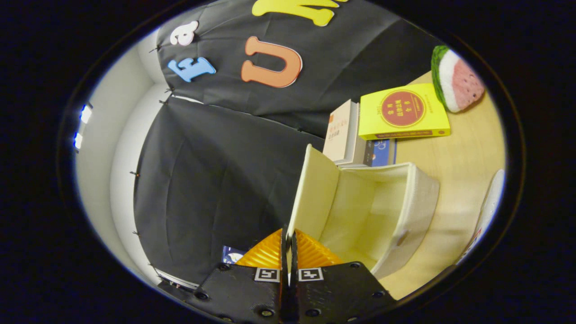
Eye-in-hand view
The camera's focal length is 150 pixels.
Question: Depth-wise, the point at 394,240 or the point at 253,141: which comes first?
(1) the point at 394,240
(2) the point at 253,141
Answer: (1) the point at 394,240

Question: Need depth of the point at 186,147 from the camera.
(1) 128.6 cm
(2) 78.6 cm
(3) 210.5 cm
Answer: (2) 78.6 cm

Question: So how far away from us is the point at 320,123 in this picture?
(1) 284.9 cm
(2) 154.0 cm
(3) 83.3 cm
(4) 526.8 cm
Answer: (3) 83.3 cm

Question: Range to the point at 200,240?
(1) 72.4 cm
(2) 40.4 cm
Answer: (1) 72.4 cm

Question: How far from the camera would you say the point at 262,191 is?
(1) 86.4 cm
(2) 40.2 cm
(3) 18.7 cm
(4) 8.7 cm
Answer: (1) 86.4 cm

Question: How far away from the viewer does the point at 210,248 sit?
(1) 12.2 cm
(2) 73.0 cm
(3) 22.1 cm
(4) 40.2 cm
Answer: (2) 73.0 cm

